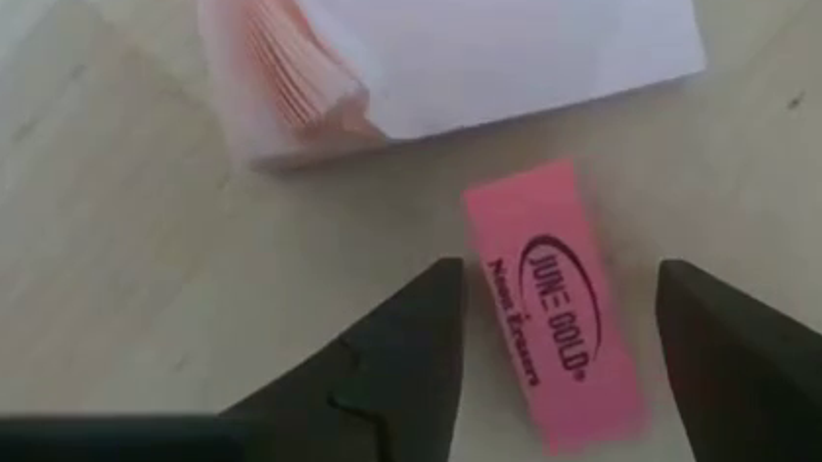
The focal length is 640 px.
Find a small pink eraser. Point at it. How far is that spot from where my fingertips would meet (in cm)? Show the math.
Where the fingertips would meet: at (555, 301), depth: about 10.9 cm
Small pink eraser: at (527, 216), depth: about 10.5 cm
Ahead = object depth - fingertip depth = 10.5 - 10.9 = -0.4 cm
Right of the fingertips: about -0.5 cm
Down from the fingertips: about -1.5 cm
Total distance = sqrt(ahead^2 + right^2 + down^2) = sqrt((-0.4)^2 + (-0.5)^2 + (-1.5)^2) = 1.6 cm
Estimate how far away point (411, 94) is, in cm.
9.5
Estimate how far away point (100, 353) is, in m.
0.11
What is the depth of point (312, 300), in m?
0.11
